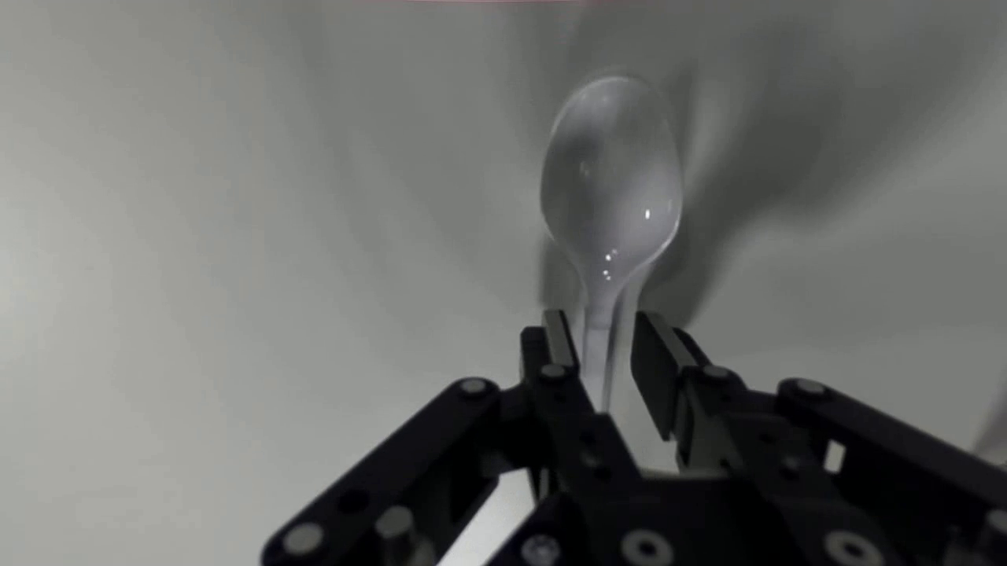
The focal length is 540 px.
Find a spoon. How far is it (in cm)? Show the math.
Location: (610, 197)
Edge pixels: (564, 252), (677, 229)
Span in pixels = √((677 − 564)² + (252 − 229)²) = 115 px
True span ≈ 3.3 cm
Distance from the camera = focal length × true span ÷ span in pixels = 540 × 3.3 ÷ 115 = 15.5 cm
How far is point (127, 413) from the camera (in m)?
0.21
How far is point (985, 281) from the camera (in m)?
0.15
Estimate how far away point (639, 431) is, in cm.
18.3
